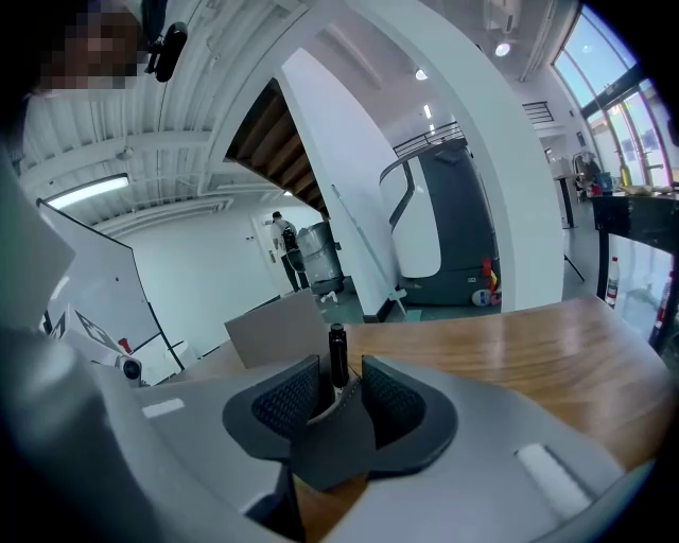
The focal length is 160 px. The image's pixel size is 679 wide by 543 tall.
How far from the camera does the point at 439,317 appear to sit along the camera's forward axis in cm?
90.8

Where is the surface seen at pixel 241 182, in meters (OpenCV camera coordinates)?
(-1.795, -1.648, 2.427)

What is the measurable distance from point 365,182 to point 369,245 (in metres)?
0.65

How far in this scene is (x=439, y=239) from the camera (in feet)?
2.85

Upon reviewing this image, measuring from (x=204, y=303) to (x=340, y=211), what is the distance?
9.517 feet

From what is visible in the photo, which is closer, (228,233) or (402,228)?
(402,228)

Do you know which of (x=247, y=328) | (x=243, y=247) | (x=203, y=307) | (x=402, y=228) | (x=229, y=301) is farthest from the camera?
(x=243, y=247)

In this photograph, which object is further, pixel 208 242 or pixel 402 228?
pixel 208 242

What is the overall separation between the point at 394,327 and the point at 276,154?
2.65m

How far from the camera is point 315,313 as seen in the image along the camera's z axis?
0.14 meters

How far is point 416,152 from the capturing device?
0.78 metres

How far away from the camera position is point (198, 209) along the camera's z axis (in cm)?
231.6

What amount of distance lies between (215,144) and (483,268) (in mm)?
2796

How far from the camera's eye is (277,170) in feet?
6.84

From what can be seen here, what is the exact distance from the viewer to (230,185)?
221.3 centimetres

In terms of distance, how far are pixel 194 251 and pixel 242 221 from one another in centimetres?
115.8

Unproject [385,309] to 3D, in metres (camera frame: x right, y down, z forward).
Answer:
(0.349, 0.275, 1.186)

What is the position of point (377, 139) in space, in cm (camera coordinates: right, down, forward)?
(56.7, -204.6, 199.9)

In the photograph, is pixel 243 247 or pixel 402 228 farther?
pixel 243 247

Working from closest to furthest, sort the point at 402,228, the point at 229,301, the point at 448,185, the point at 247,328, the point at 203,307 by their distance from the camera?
the point at 247,328 → the point at 448,185 → the point at 402,228 → the point at 203,307 → the point at 229,301

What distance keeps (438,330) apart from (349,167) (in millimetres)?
1260

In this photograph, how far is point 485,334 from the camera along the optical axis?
186 millimetres

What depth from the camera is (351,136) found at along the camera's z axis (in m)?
1.28
